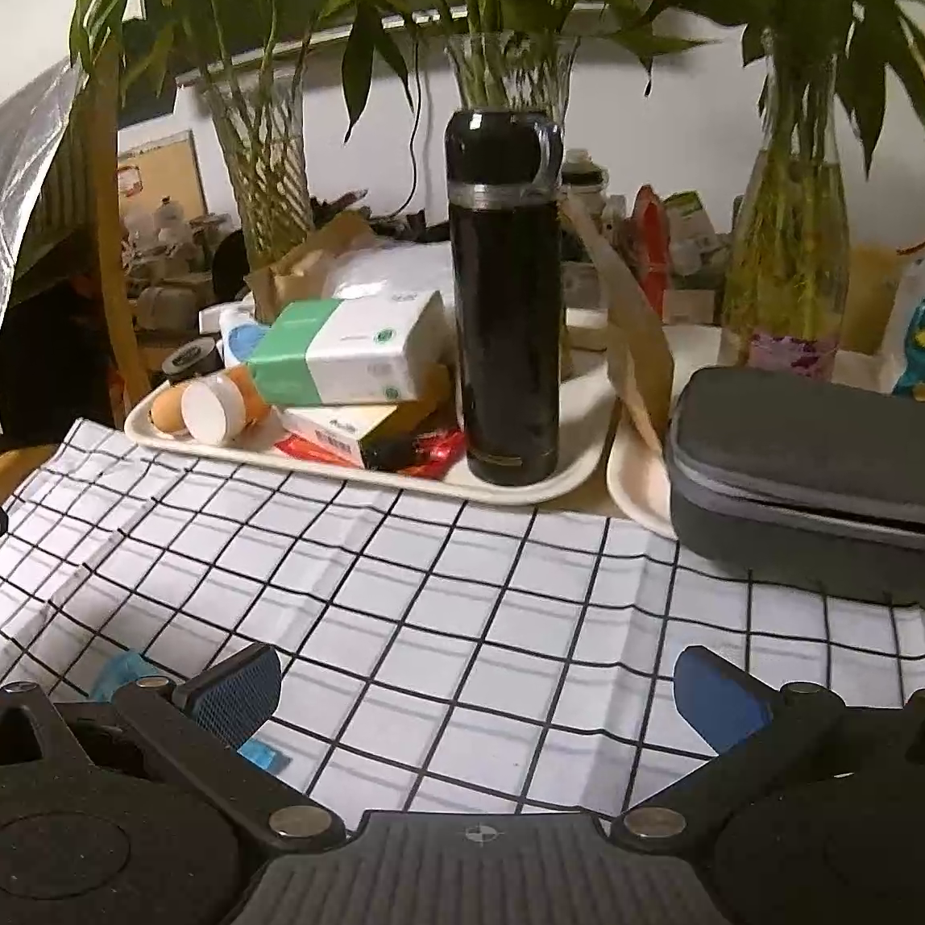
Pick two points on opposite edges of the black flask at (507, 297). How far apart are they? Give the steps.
True span ~ 6.2 cm
Opposite edges: (456, 297), (561, 297)
Span in pixels = 561 - 456 = 105 px
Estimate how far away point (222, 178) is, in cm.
110.2
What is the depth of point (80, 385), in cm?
65.5
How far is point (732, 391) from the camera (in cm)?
34.9
